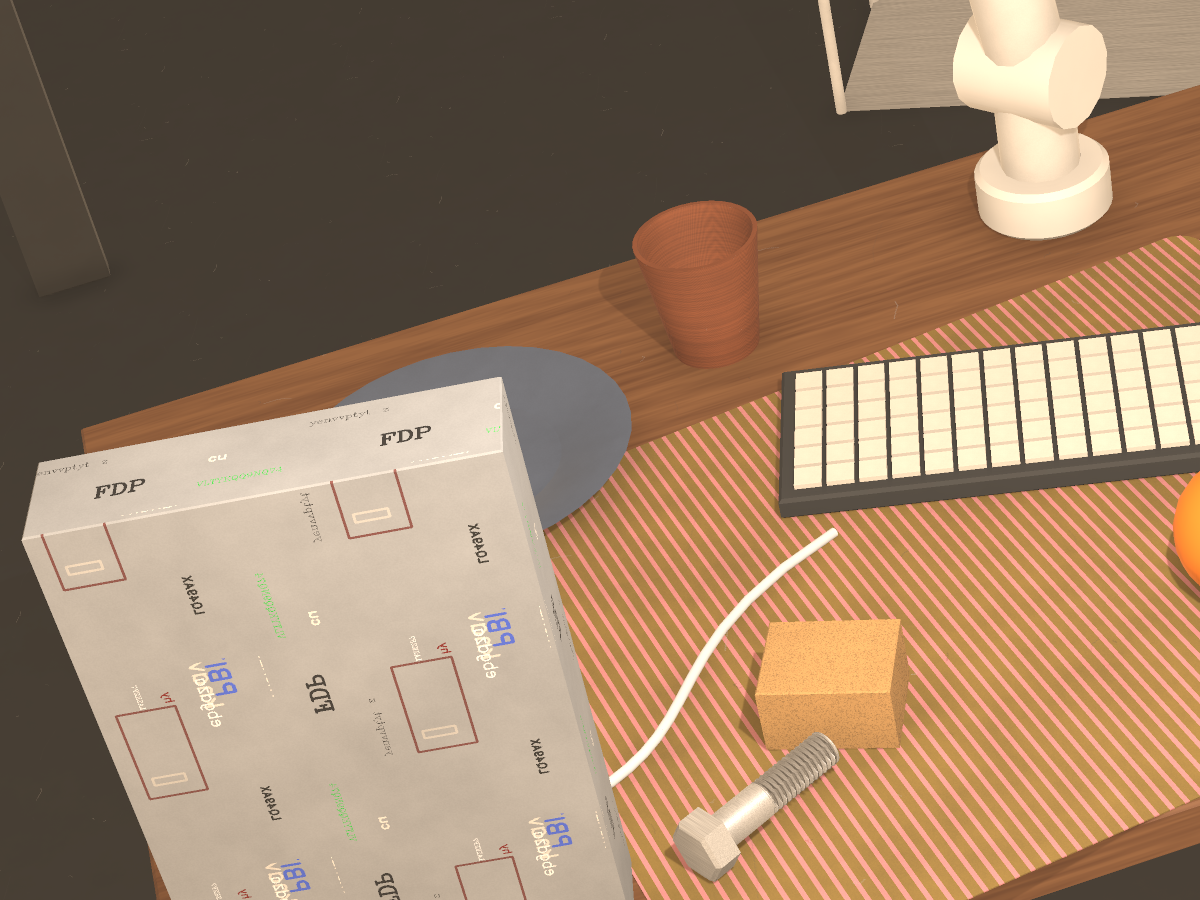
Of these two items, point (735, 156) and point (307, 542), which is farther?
point (735, 156)

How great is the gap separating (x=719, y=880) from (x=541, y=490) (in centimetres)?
35.2

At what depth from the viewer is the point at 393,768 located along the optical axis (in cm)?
123.4

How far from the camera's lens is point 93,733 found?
8.252ft

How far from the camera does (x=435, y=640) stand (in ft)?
3.903

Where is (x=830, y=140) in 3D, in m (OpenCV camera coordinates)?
(0.268, -0.360, 3.115)

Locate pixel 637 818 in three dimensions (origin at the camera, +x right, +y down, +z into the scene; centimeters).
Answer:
(1.9, 19.0, 137.6)

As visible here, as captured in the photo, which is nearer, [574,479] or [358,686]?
[358,686]

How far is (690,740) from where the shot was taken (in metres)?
1.415

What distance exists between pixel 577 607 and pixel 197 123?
2069 mm

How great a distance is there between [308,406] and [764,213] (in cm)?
134.9

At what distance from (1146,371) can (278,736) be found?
61.1 centimetres

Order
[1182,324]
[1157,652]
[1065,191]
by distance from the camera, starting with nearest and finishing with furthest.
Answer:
1. [1157,652]
2. [1182,324]
3. [1065,191]

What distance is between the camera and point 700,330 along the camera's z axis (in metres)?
1.664

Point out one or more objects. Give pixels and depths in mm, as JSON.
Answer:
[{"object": "box", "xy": [833, 683], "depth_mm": 1369}, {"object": "cup", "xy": [703, 280], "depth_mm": 1634}]

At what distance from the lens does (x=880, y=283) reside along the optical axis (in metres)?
1.725

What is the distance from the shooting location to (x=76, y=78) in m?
3.637

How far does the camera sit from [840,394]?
5.273 feet
